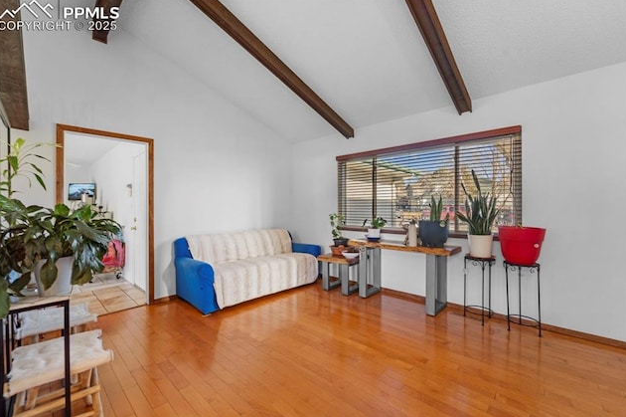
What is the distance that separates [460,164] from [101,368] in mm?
3954

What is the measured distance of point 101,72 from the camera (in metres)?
3.19

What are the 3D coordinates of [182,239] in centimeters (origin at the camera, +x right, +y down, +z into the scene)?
(-173, 41, 371)

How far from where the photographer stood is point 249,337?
104 inches

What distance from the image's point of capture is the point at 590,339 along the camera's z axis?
2.54 metres

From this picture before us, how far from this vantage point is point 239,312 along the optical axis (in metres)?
3.29

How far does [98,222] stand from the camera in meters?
1.59

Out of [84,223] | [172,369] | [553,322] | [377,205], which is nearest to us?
[84,223]

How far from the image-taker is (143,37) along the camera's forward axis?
3.44 m

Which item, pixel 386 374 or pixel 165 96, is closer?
pixel 386 374

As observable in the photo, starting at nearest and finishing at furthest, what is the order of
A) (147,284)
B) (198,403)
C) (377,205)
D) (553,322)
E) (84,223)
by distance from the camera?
(84,223)
(198,403)
(553,322)
(147,284)
(377,205)

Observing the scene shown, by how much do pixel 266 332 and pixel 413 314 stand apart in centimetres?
164

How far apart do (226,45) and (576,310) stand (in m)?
4.58

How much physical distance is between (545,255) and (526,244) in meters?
0.44

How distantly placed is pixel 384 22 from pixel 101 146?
5.02 meters

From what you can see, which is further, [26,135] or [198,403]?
[26,135]

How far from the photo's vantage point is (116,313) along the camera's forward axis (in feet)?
10.7

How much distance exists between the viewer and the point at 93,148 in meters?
5.10

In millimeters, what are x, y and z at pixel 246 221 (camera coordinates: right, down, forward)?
(-1081, 213, 4582)

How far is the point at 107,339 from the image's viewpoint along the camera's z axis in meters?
2.61

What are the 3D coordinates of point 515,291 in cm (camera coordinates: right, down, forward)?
(212, 86, 294)

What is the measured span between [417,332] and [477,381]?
2.53 feet
